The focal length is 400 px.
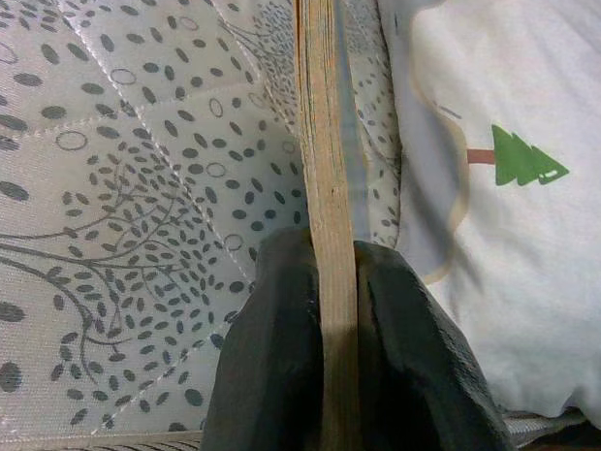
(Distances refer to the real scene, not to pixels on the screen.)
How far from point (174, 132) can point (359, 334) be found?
0.493 feet

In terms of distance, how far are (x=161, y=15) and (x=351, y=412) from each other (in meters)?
0.216

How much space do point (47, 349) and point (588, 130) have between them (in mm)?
306

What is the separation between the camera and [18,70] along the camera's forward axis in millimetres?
151

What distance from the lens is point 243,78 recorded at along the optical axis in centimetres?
23.3

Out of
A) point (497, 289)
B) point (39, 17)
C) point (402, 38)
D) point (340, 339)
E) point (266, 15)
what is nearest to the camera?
point (340, 339)

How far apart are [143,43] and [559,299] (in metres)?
0.257

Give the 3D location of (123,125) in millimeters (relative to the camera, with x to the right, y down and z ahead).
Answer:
(-77, -43, 170)

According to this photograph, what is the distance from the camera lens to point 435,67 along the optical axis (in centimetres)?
30.3

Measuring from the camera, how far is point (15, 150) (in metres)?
0.140

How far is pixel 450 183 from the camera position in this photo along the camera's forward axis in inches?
10.55

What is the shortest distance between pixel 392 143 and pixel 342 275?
0.928 ft

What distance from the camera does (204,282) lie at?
0.557 ft

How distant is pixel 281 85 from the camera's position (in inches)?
10.03

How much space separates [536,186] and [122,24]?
0.242 meters

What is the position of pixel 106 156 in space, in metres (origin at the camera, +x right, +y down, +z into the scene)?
(-0.079, -0.028, 0.160)

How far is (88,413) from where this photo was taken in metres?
0.129

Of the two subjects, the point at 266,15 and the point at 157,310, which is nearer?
the point at 157,310

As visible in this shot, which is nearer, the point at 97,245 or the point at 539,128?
the point at 97,245

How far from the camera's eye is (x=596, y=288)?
214mm

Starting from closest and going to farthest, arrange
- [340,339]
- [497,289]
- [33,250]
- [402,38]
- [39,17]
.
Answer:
1. [340,339]
2. [33,250]
3. [39,17]
4. [497,289]
5. [402,38]

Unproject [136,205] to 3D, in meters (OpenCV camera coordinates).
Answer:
(-0.067, -0.008, 0.161)

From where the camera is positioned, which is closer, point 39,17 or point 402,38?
point 39,17
